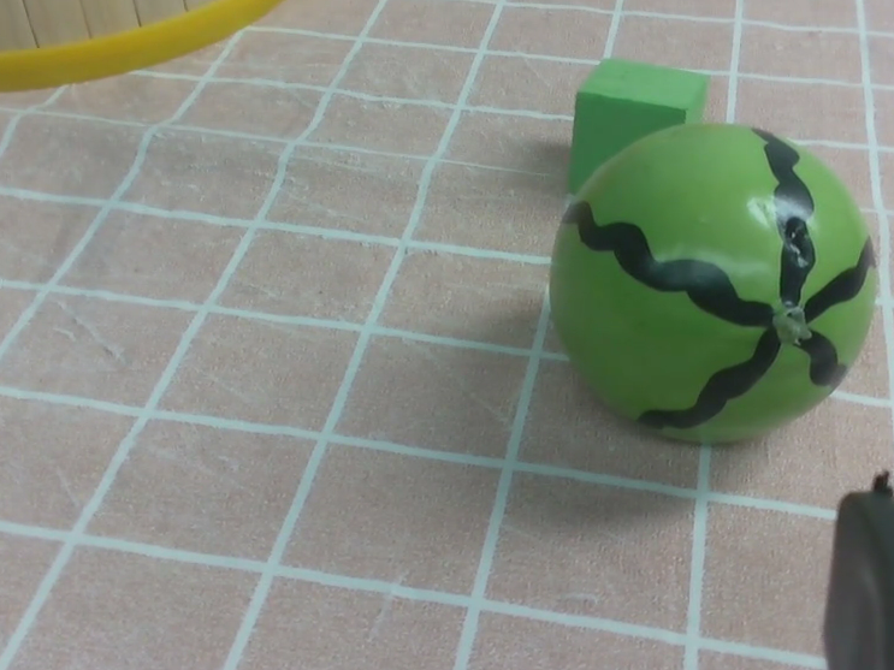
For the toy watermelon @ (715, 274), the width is 7.2 centimetres.
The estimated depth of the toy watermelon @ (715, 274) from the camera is 22.8 centimetres.
